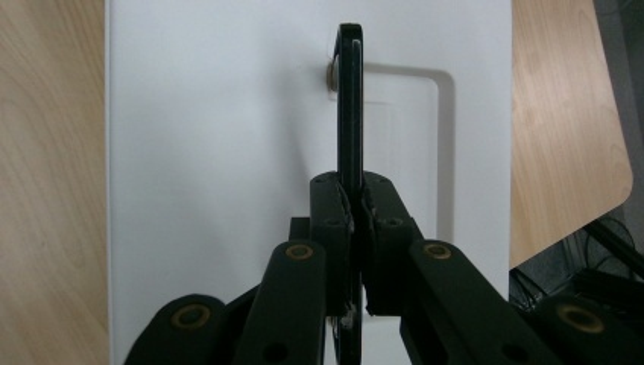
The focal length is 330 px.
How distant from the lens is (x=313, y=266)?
2.64 inches

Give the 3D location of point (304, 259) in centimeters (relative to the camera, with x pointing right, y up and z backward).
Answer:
(-0.4, -1.6, -7.0)

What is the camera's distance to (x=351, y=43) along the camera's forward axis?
0.299ft

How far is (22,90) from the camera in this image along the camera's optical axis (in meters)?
0.187

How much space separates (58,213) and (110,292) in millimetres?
57

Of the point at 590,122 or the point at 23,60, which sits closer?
the point at 23,60

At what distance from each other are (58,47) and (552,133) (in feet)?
1.270

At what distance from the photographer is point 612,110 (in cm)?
32.6

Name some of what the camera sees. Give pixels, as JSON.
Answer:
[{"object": "white lid", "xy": [220, 152]}]

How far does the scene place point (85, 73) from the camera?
196 millimetres

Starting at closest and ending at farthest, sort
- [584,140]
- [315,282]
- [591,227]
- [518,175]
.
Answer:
1. [315,282]
2. [518,175]
3. [584,140]
4. [591,227]

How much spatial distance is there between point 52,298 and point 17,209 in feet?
0.184

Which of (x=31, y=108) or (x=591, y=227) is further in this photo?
(x=591, y=227)

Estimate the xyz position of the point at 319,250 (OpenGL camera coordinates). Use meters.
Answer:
(0.000, -0.015, -0.073)

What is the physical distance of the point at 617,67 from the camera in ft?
4.006

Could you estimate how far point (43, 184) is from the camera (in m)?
0.191

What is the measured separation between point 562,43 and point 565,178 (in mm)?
126

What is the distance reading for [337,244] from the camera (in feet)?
0.256
